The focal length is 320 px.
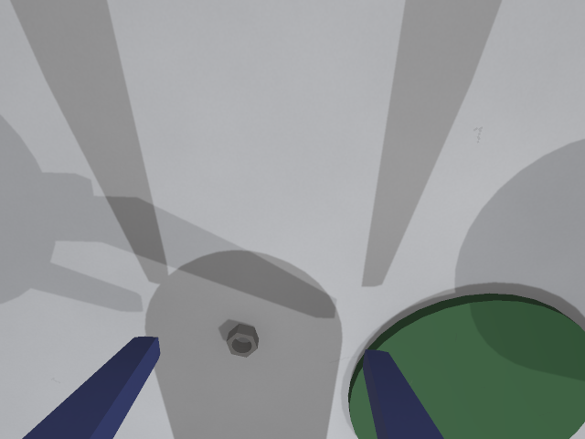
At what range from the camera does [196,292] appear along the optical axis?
0.108 meters

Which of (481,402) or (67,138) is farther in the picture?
(481,402)

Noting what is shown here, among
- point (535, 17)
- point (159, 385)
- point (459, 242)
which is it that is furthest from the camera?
point (159, 385)

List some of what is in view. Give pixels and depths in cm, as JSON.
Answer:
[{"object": "coaster", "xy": [485, 369], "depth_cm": 11.3}, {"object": "nut", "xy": [240, 346], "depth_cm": 11.3}]

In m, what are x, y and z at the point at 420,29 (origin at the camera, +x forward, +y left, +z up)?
(0.079, -0.032, 0.048)

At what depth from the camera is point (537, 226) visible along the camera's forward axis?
0.321 ft

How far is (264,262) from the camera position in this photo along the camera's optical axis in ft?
0.339

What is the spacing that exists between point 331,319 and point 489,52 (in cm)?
9.2

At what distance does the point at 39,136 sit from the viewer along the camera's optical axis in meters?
0.090

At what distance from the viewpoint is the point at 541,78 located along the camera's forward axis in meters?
0.083

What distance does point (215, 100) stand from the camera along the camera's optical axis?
86mm

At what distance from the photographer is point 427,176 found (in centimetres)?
9.3

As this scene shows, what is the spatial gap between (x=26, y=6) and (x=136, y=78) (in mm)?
30

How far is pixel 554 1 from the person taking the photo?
0.252 feet

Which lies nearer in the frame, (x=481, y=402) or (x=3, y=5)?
(x=3, y=5)

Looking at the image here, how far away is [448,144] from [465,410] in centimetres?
10.1

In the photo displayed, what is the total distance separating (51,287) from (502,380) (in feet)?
0.535

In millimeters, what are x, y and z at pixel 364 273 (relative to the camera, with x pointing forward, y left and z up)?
(104, -24, -18)
